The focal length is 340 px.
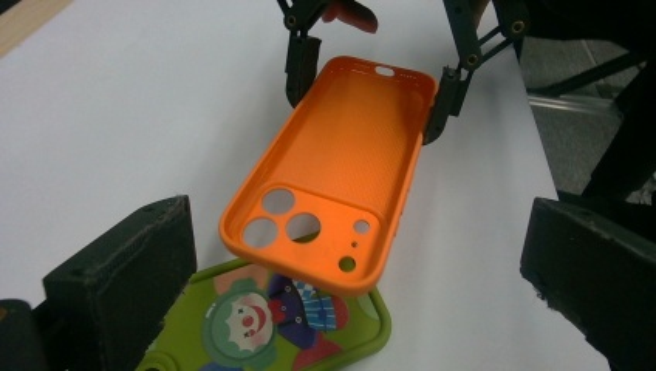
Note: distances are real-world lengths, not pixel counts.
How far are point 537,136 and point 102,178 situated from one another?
1.151ft

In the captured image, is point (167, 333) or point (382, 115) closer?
point (167, 333)

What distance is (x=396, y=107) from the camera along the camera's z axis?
0.698 feet

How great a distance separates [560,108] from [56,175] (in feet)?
4.756

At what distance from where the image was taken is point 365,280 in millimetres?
136

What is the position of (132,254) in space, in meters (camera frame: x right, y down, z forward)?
(-0.037, 0.013, 0.063)

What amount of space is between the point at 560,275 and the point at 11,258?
0.922 feet

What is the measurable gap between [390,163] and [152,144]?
0.191 m

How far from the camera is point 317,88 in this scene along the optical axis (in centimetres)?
21.5

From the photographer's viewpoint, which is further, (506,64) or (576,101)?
(576,101)

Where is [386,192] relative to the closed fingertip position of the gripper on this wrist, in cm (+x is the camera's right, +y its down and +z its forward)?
(2.0, -0.4, 6.0)

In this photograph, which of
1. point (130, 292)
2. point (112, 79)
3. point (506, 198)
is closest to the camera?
point (130, 292)

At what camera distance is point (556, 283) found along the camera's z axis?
79 mm

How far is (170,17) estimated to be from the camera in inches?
14.45

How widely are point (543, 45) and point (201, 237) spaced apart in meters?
1.717

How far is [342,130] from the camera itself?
0.657 feet

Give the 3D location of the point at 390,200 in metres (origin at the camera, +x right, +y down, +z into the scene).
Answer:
(0.031, 0.007, 0.169)

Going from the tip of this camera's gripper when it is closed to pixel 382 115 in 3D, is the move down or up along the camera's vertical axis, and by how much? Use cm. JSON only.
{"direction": "up", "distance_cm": 5.1}

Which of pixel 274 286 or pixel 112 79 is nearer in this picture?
pixel 274 286

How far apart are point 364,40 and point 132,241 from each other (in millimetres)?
348

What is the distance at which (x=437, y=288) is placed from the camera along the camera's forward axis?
0.679 feet

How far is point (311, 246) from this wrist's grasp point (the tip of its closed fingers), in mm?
48

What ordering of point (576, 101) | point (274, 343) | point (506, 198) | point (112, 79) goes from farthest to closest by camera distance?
point (576, 101), point (112, 79), point (506, 198), point (274, 343)

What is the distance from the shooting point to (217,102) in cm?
29.4

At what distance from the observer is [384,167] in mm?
184

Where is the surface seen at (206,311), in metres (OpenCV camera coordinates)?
(-0.066, 0.068, 0.182)

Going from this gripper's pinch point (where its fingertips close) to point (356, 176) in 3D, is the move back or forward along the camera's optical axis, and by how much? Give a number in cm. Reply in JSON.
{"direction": "forward", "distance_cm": 6.6}
